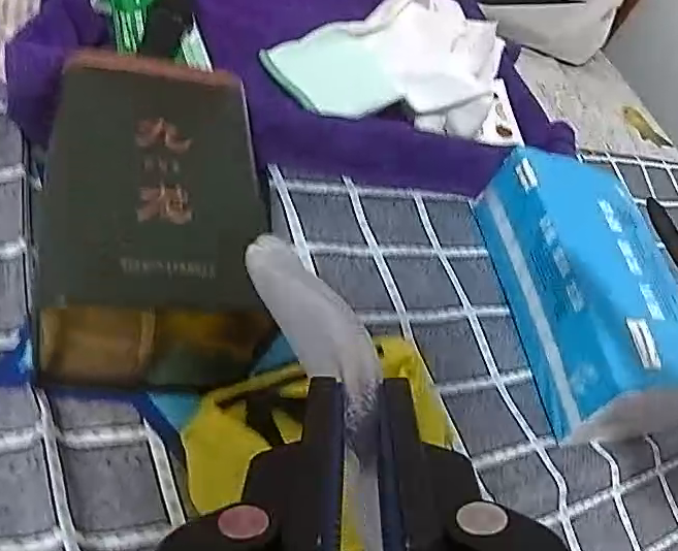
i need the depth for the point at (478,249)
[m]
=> 0.359
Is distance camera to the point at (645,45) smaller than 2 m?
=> yes
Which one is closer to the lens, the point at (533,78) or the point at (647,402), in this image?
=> point at (647,402)
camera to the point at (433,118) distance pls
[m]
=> 0.367
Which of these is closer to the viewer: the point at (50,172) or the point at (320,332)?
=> point at (320,332)
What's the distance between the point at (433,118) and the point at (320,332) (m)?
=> 0.257
